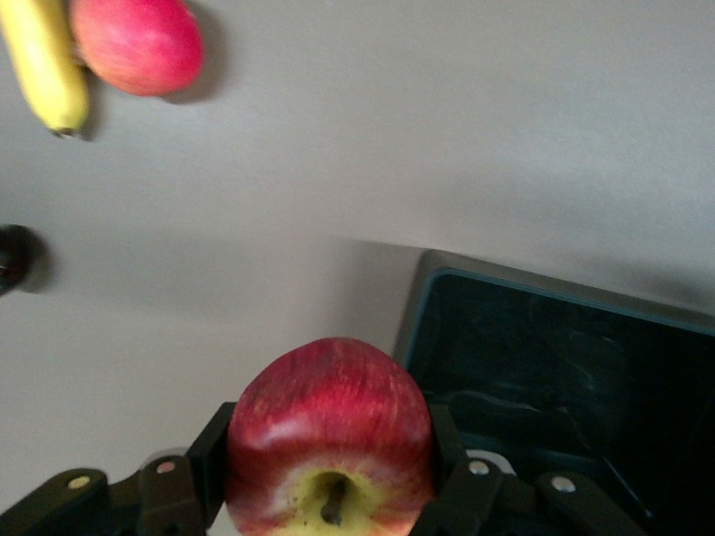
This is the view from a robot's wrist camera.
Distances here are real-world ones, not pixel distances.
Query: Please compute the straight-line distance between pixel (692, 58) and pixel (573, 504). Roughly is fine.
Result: 378 millimetres
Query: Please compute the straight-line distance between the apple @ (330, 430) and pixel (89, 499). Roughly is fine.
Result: 59 millimetres
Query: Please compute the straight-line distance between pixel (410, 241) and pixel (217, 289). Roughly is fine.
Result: 178 millimetres
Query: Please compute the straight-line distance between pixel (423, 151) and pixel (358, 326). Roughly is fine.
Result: 164 millimetres
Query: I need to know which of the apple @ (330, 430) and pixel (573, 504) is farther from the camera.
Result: the apple @ (330, 430)
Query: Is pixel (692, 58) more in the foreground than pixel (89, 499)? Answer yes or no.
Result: no
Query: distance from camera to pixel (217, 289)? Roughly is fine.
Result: 391 millimetres
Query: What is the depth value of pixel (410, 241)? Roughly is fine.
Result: 374 millimetres
